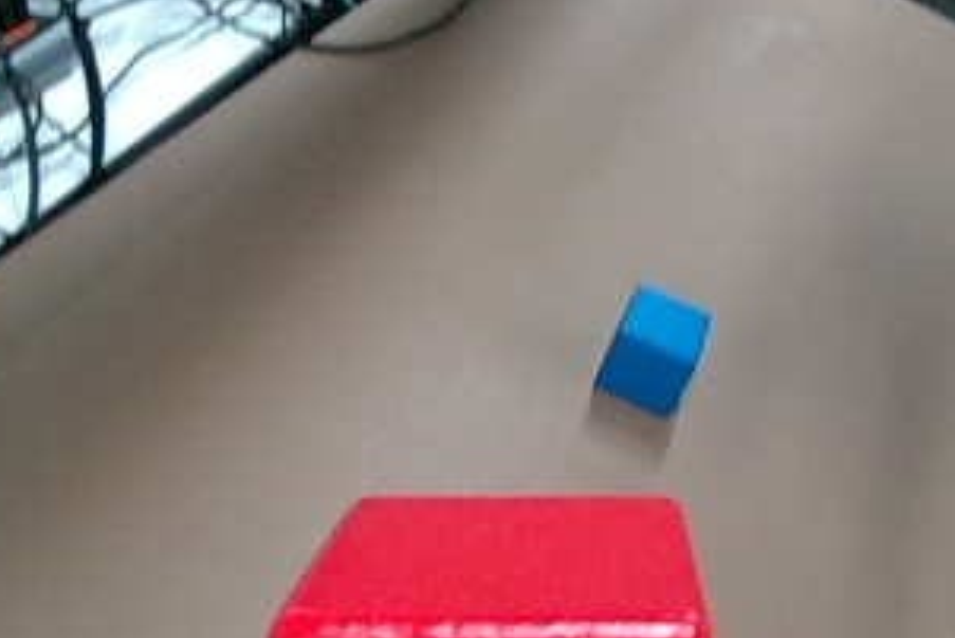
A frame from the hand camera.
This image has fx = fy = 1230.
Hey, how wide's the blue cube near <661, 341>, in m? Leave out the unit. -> 0.051
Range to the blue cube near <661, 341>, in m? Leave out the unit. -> 0.743
